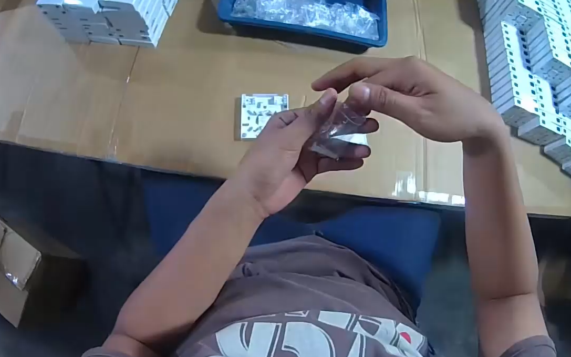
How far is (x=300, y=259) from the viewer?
42.4 centimetres

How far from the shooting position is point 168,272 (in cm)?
33.0

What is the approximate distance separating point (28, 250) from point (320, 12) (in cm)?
114.2

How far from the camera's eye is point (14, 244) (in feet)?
2.697

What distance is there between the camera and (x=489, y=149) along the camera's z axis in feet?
0.863

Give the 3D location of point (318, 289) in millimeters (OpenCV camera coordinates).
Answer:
(38, 125, 351)

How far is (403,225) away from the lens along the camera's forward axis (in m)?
0.592

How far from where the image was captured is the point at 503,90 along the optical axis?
1.934 ft

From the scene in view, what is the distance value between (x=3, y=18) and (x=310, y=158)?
3.178 feet

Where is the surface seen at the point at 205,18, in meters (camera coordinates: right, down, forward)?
(-0.169, -0.342, 0.618)

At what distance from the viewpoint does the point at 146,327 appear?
0.338 meters

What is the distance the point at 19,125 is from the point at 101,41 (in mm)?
271

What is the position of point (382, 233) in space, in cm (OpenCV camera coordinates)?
(17.3, 10.0, 55.6)

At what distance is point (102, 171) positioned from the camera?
4.133 feet

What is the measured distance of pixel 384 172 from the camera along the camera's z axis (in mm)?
584
